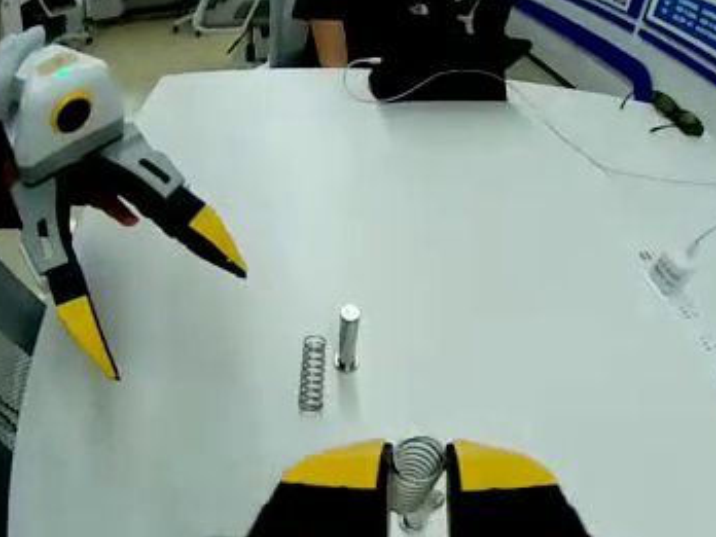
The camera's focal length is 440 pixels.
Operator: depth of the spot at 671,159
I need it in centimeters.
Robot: 59.3 cm
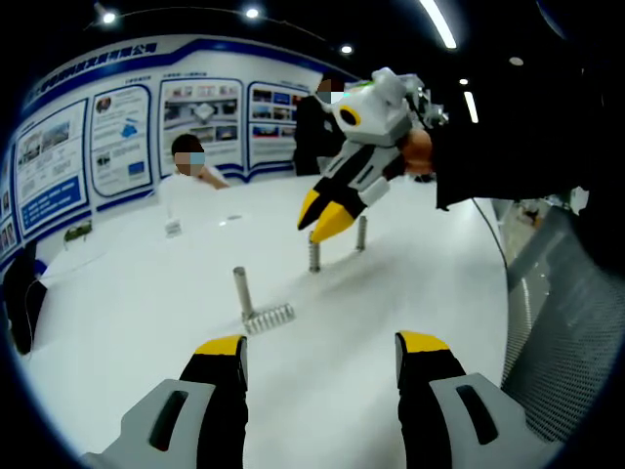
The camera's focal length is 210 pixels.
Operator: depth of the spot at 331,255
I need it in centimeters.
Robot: 33.1 cm
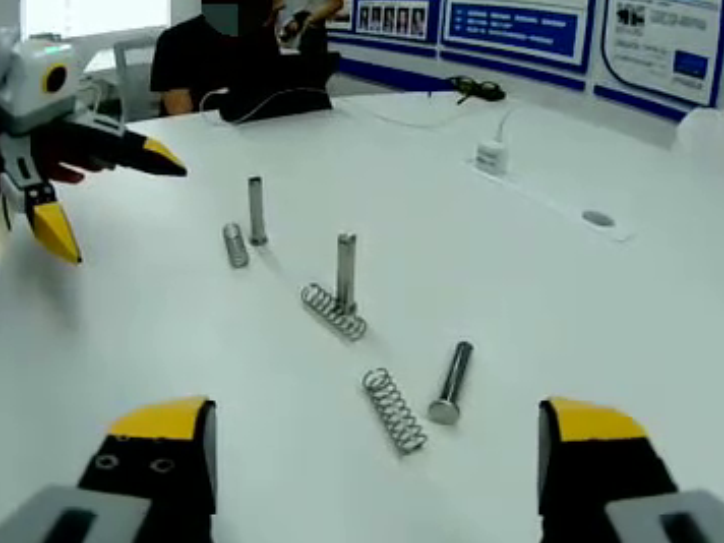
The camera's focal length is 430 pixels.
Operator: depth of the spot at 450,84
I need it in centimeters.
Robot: 277.0 cm
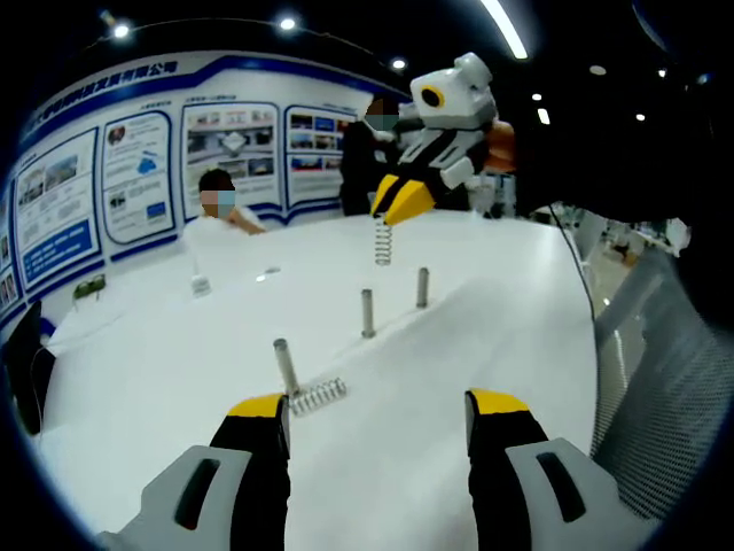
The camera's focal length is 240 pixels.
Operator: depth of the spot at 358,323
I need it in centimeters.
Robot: 31.2 cm
